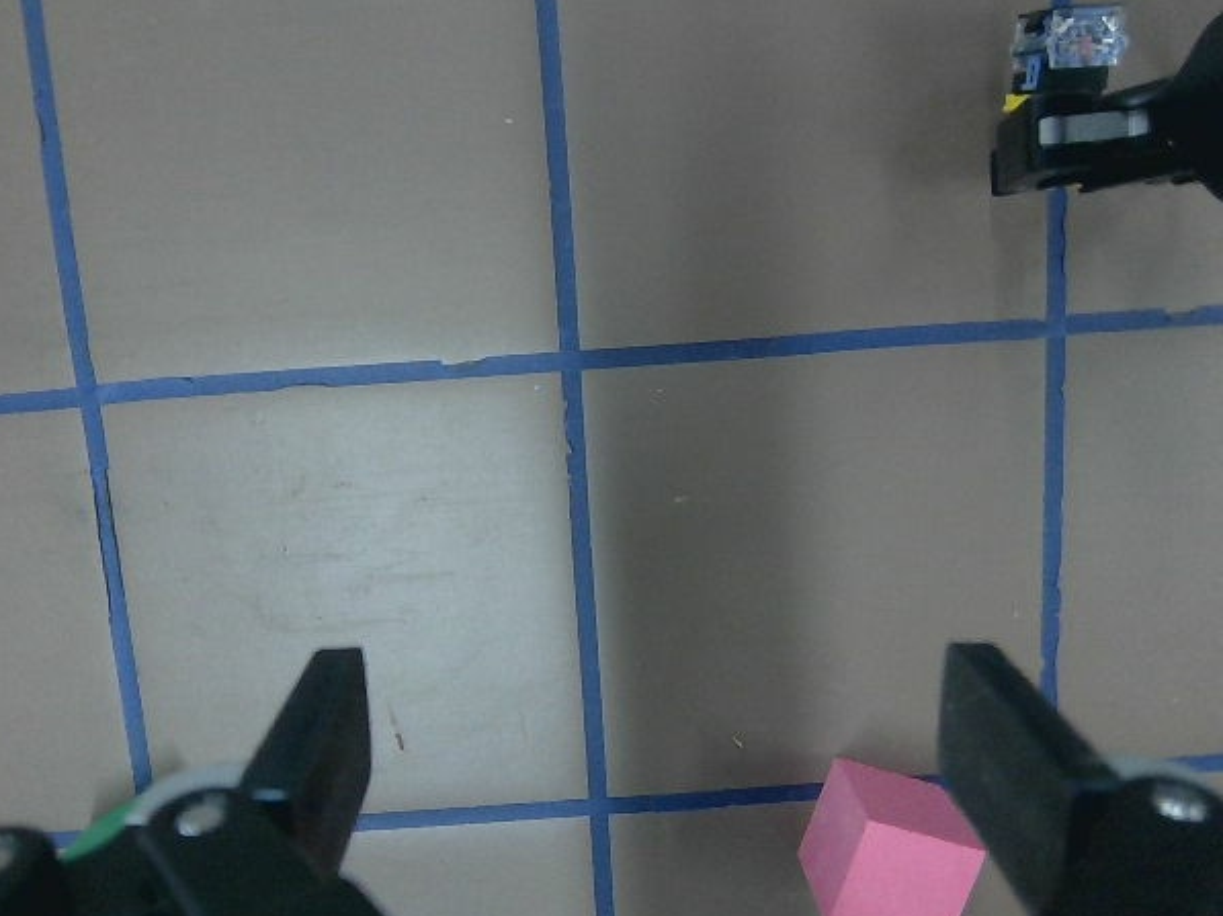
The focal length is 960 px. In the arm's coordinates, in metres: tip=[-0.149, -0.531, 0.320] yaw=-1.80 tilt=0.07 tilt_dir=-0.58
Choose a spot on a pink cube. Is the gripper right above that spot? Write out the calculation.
Pink cube: at (892, 857)
Going straight down, the gripper lands at: (606, 423)
Error right in the picture ≈ 0.130 m
Error up in the picture ≈ -0.200 m
Picture right, in the arm's axes = (cos(yaw), sin(yaw)) = (cos(-1.80), sin(-1.80)) = (-0.227, -0.974)
Picture up, in the arm's axes = (-sin(yaw), cos(yaw)) = (0.974, -0.227)
Move = error right × picture right + error up × picture up = 0.130 × (-0.227, -0.974) + (-0.200) × (0.974, -0.227) = (-0.224, -0.081) m
Target = tip + move = (-0.149, -0.531) + (-0.224, -0.081) = (-0.373, -0.612) m
Distance to move = √((-0.224)² + (-0.081)²) = 0.238 m
Lined up (within 0.02 m)? 0.238 ≥ 0.02, so no
